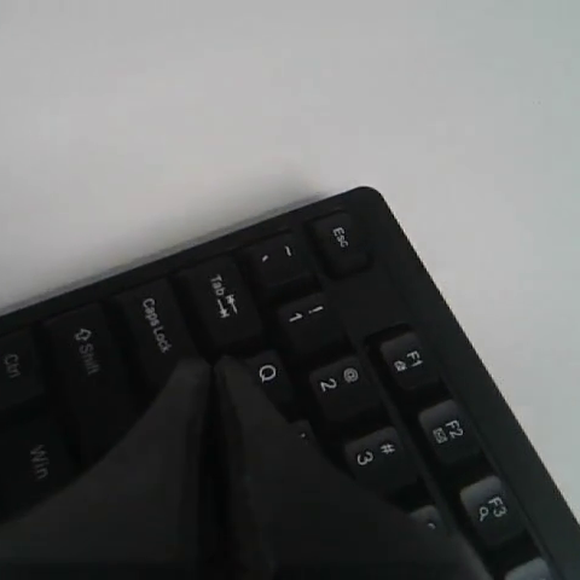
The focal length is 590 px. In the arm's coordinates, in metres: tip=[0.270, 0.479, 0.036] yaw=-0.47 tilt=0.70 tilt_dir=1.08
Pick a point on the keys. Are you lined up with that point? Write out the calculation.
Keys: pixel (336, 388)
Spot straight below the gripper: (201, 446)
Offset right in the picture ≈ 0.033 m
Offset up in the picture ≈ 0.013 m
Picture right, in the arm's axes = (cos(yaw), sin(yaw)) = (cos(-0.47), sin(-0.47)) = (0.892, -0.453)
Picture up, in the arm's axes = (-sin(yaw), cos(yaw)) = (0.453, 0.892)
Move = offset right × picture right + offset up × picture up = 0.033 × (0.892, -0.453) + 0.013 × (0.453, 0.892) = (0.035, -0.003) m
New position = tip + move = (0.270, 0.479) + (0.035, -0.003) = (0.305, 0.476) m
Distance to move = √(0.035² + (-0.003)²) = 0.035 m
Lined up (within 0.02 m)? 0.035 ≥ 0.02, so no
